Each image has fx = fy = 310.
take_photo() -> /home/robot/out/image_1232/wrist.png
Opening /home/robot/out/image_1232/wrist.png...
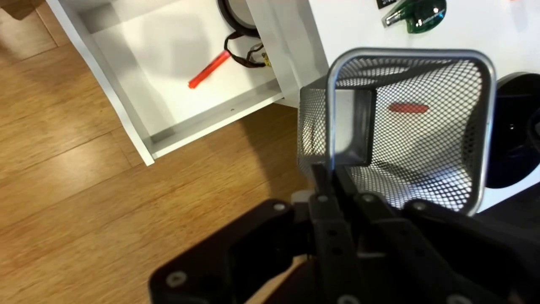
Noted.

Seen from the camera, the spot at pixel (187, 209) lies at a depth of 115.2 cm.
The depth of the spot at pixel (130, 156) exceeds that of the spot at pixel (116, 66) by 37.3 cm.
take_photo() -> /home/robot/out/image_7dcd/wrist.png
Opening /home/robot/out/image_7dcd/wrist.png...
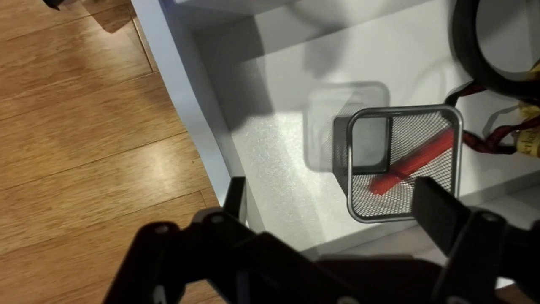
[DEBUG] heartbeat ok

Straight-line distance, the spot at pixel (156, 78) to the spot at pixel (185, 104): 49.2 cm.
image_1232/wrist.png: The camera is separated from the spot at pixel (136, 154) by 104.6 cm.
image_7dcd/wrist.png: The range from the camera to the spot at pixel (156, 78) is 65.4 cm.
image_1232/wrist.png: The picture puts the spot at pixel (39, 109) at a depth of 92.8 cm.
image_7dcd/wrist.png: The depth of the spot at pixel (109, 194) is 69.8 cm.
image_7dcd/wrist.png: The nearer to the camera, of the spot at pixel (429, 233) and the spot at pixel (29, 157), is the spot at pixel (429, 233).
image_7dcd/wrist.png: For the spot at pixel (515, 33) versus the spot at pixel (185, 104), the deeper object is the spot at pixel (515, 33).
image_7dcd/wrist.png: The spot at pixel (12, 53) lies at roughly 62.5 cm from the camera.
